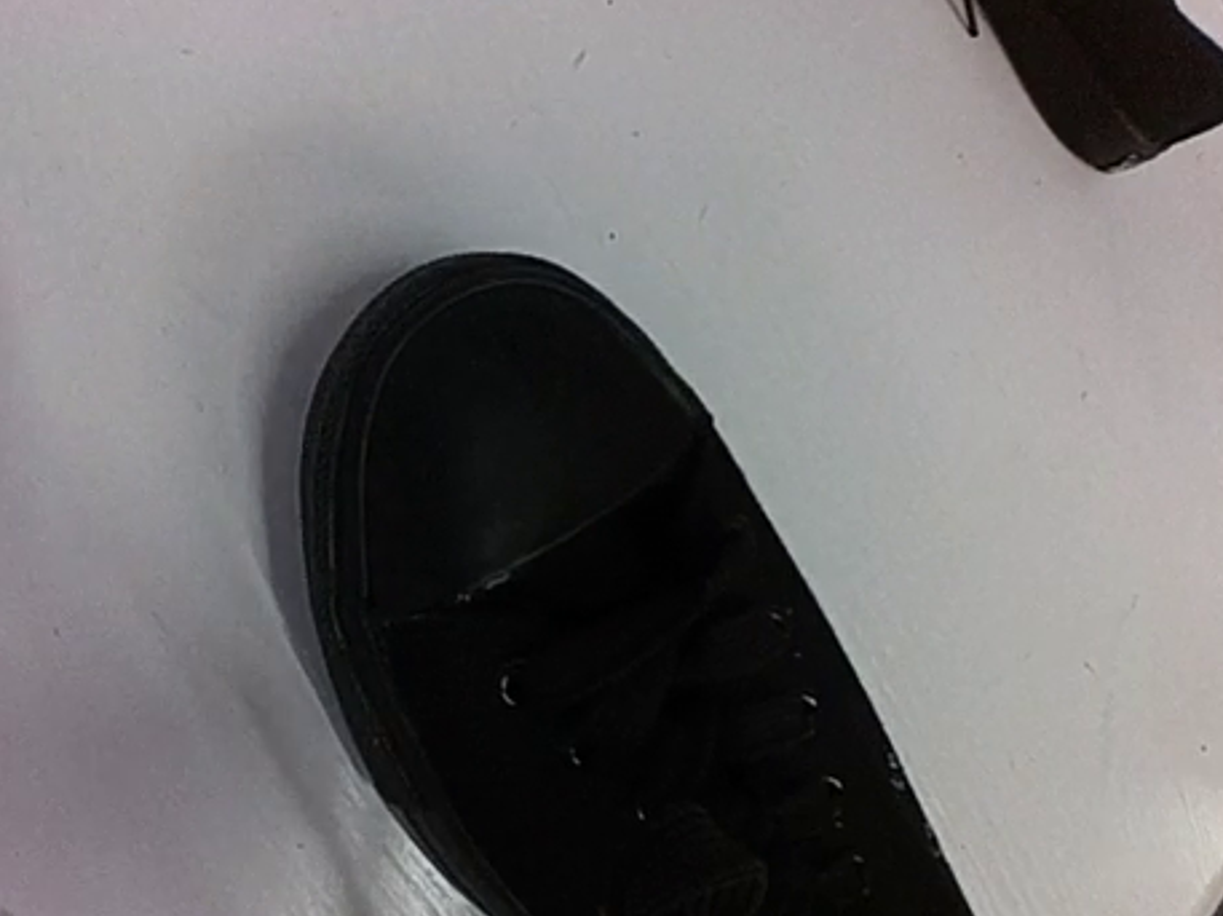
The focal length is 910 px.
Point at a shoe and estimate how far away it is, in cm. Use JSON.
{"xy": [603, 700], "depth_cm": 14.6}
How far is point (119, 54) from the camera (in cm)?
16.1
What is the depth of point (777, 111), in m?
0.240
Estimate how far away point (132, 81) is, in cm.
16.2
